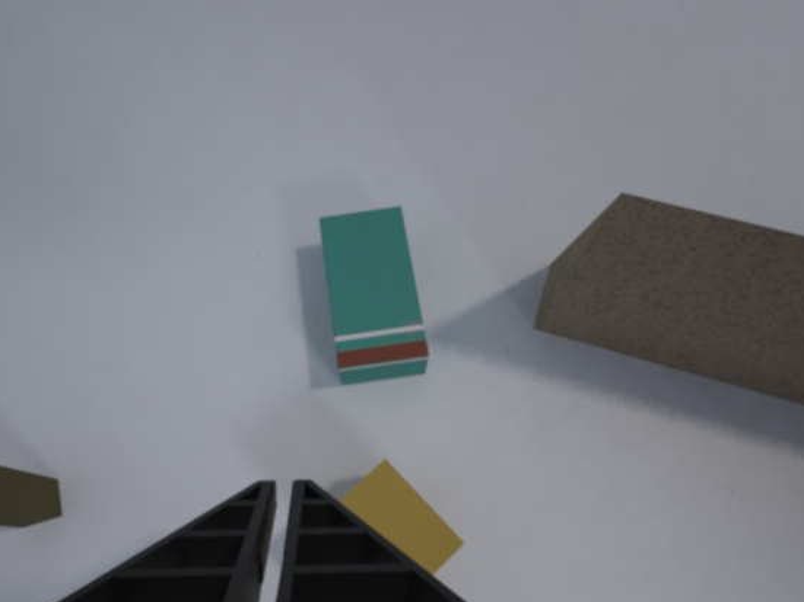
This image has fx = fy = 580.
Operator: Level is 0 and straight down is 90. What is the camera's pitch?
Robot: 66 deg
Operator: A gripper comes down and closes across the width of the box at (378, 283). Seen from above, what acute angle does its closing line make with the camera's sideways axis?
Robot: 13 deg
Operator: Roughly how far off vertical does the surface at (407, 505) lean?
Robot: 90 deg
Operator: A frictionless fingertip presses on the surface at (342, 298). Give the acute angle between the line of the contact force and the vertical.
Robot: 0 deg
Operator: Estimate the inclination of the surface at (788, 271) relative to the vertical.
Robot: 0 deg
